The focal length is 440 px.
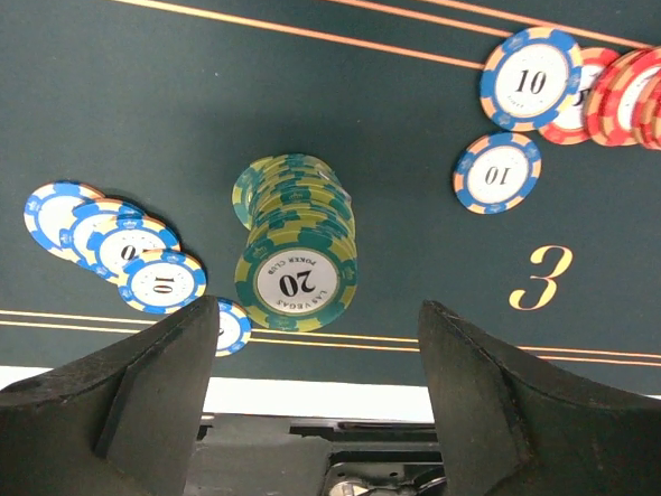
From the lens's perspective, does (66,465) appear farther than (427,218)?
No

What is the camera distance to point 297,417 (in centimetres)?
29.6

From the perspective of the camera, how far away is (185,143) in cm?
18.0

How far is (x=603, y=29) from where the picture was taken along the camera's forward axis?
17.2cm

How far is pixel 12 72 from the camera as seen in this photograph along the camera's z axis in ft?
0.520

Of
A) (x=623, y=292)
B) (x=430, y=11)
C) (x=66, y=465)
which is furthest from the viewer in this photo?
(x=623, y=292)

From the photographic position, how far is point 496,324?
25.8 centimetres

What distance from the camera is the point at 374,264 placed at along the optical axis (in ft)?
0.737

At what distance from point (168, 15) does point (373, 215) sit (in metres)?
0.116

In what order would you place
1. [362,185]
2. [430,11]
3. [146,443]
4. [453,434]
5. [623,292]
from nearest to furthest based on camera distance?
[146,443]
[453,434]
[430,11]
[362,185]
[623,292]

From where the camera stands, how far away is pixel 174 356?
0.343 ft

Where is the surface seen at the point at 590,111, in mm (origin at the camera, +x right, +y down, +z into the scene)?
(108, -57, 182)

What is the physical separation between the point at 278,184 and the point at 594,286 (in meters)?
0.194

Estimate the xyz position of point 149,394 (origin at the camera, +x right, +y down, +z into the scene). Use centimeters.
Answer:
(-3.7, 3.0, 9.0)

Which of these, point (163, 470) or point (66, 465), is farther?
point (163, 470)

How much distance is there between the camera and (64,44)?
0.510 ft

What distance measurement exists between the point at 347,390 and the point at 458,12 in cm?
21.4

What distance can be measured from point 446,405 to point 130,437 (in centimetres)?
7.5

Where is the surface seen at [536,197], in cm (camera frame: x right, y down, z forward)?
(9.9, -2.4, 21.2)

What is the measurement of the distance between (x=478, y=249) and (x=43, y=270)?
21.3 centimetres

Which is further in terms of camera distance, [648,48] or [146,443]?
[648,48]

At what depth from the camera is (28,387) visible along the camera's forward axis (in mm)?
70

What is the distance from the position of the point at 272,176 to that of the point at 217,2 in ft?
0.208
